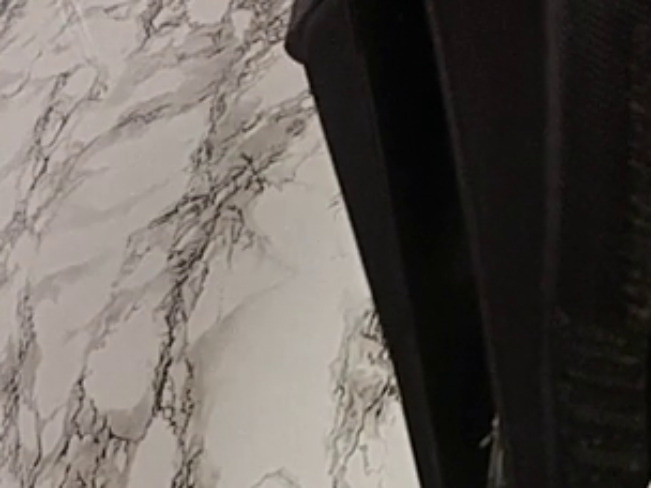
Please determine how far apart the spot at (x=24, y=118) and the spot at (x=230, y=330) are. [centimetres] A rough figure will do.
27

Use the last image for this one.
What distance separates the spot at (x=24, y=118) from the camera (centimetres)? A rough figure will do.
53

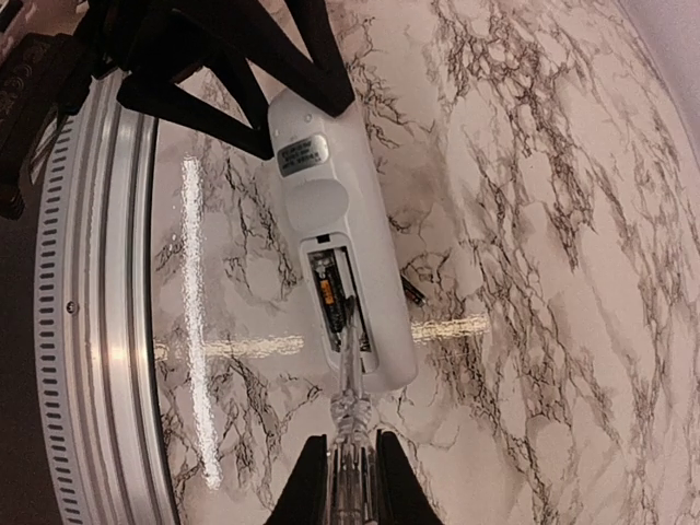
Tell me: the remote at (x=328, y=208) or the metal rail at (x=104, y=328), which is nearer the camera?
remote

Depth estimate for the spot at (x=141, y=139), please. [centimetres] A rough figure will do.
31

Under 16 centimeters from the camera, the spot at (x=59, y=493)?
No

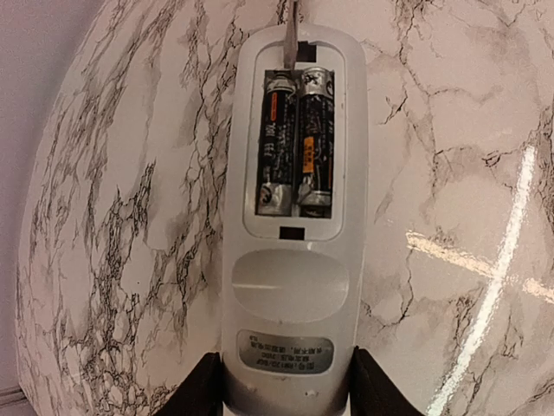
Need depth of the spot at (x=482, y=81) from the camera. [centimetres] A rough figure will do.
15

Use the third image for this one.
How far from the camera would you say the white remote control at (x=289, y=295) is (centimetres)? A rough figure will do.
8

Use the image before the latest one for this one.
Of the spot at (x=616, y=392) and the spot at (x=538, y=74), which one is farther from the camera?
spot at (x=538, y=74)

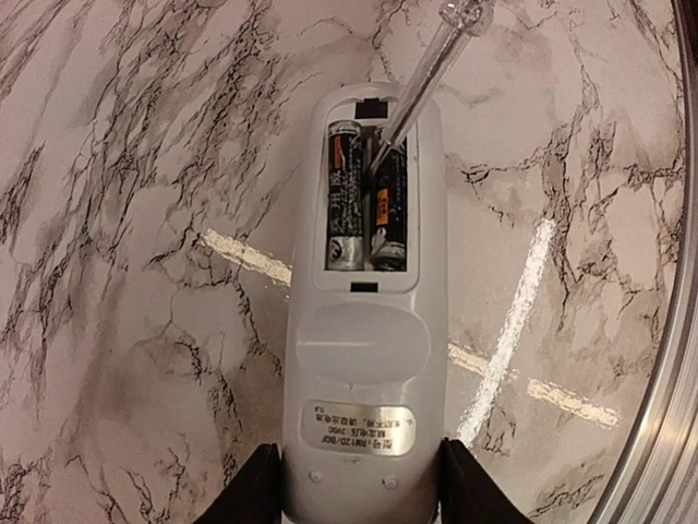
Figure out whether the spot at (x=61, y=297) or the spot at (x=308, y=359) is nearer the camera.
spot at (x=308, y=359)

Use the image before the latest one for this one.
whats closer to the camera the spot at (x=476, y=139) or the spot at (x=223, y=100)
spot at (x=476, y=139)

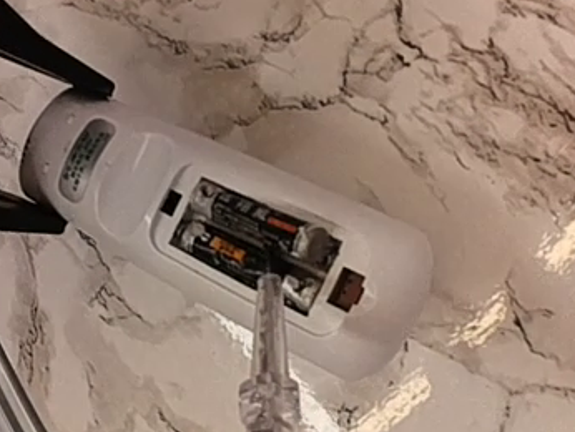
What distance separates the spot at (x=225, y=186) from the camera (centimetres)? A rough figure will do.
16

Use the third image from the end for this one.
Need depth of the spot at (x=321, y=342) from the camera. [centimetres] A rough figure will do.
8

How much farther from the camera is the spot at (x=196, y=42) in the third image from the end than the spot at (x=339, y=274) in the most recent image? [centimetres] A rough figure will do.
10

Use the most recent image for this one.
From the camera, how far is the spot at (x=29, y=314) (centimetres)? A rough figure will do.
26

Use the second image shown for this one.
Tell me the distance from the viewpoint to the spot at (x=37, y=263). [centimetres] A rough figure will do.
28

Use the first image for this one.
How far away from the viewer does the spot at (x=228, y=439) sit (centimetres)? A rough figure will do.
35

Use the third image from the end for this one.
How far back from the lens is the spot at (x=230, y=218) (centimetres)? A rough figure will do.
8

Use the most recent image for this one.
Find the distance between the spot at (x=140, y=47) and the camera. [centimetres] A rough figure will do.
26

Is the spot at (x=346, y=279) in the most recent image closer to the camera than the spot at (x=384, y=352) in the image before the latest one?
No

